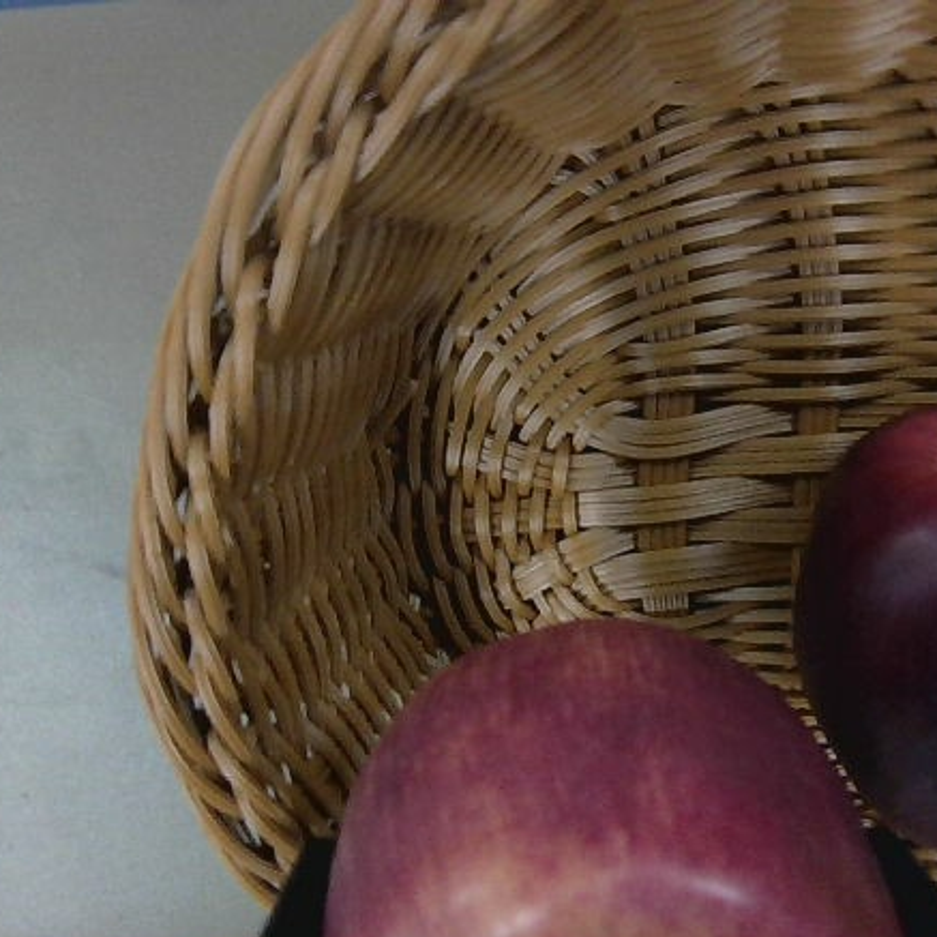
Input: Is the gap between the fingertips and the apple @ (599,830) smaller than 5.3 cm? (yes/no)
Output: yes
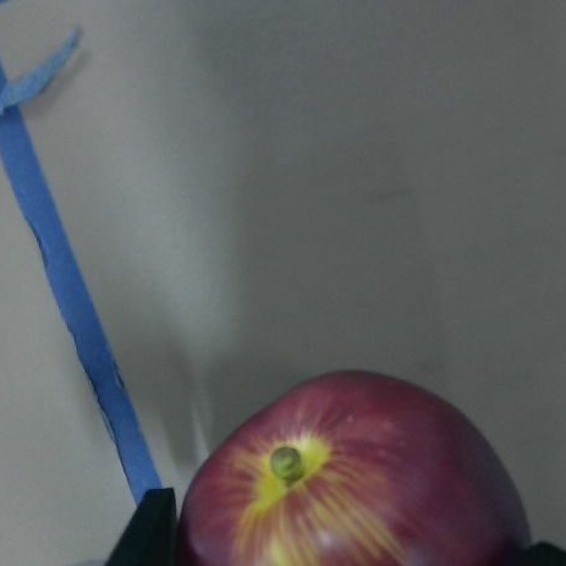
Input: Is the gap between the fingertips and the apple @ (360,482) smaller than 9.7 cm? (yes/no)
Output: yes
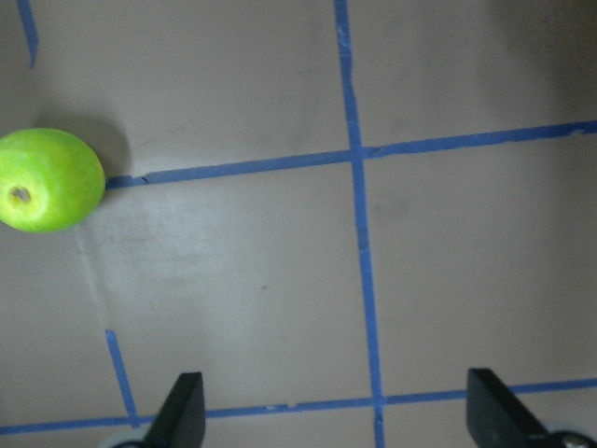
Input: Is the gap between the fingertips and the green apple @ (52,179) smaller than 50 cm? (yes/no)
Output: yes
